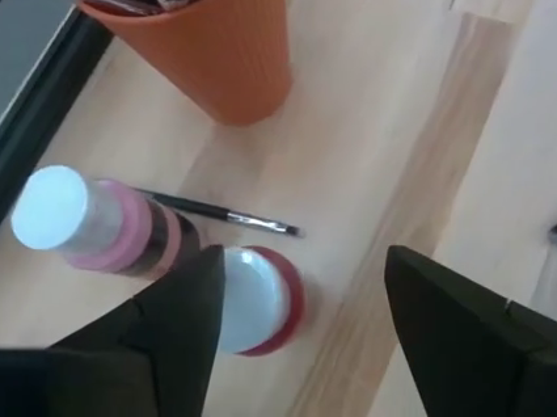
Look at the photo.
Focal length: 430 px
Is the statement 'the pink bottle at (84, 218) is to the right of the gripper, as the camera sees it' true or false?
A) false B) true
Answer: A
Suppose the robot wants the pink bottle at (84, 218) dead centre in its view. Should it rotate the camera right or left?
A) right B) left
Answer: B
